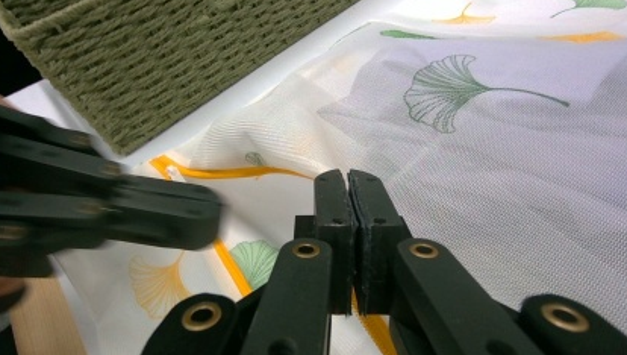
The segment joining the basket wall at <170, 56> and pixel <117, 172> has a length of 19.4 cm.
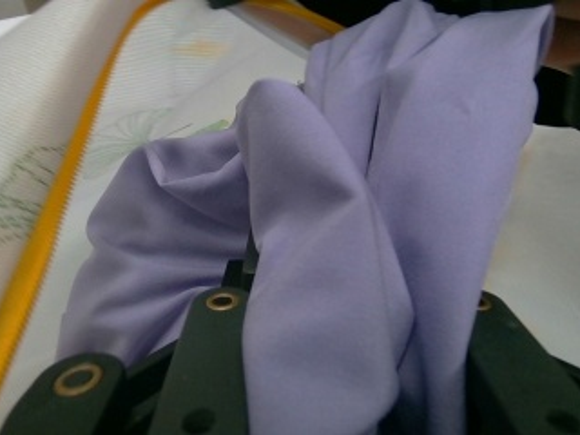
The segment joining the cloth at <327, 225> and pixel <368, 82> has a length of 3.8 cm.
